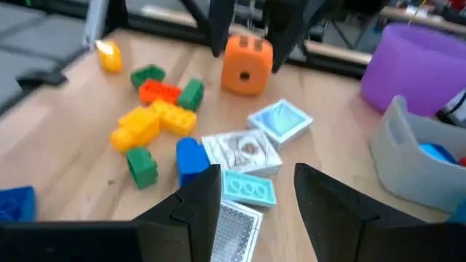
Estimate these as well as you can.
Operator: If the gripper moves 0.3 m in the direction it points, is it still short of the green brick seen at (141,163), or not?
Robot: no
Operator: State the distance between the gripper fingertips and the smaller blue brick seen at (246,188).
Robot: Distance is 0.162 m.
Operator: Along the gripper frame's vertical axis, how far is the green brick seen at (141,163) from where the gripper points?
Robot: Move 0.061 m down.
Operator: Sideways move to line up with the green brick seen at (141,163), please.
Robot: Something like 0.108 m to the left.
